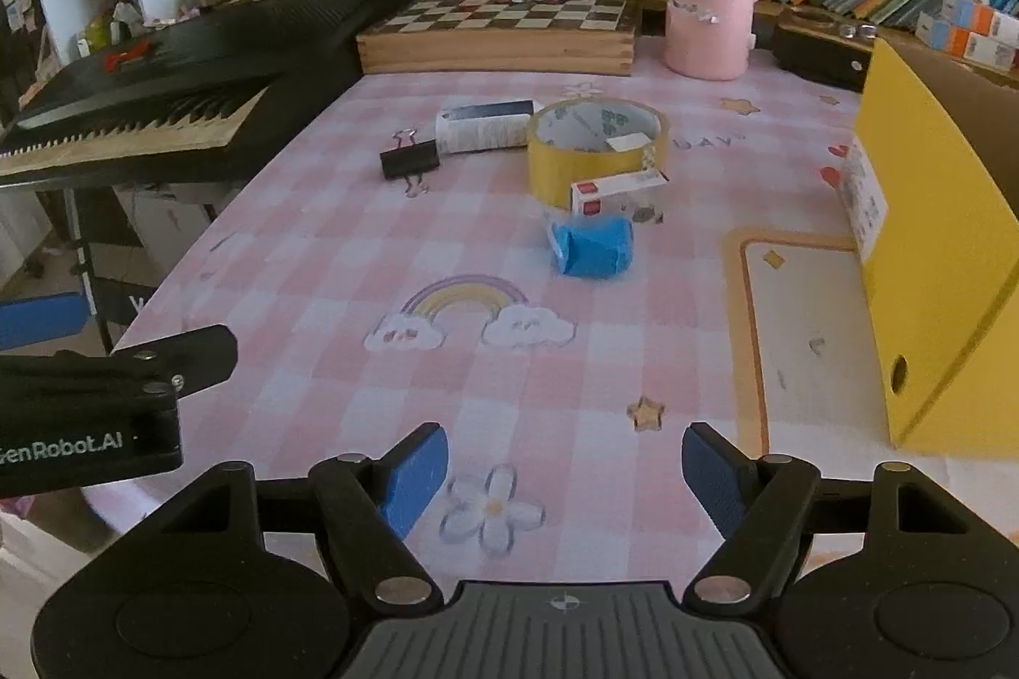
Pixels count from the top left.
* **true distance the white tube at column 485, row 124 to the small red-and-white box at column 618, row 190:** 12.9 cm.
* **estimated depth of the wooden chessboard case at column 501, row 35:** 47.6 cm.
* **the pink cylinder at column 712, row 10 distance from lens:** 43.2 cm.
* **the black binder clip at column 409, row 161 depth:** 36.2 cm.
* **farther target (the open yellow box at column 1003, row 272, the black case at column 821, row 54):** The black case.
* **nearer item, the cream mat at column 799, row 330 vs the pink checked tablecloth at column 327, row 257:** The cream mat.
